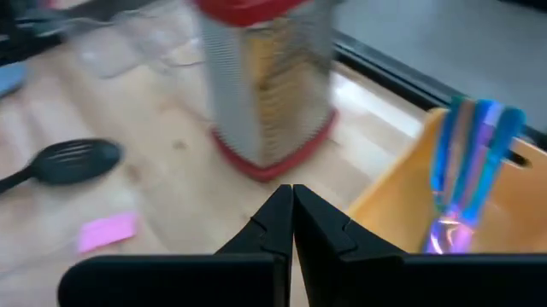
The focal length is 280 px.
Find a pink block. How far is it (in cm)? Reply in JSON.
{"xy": [103, 231], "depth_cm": 30.4}
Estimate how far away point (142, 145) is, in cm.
37.4
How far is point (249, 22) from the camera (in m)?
0.185
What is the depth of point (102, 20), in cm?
51.0
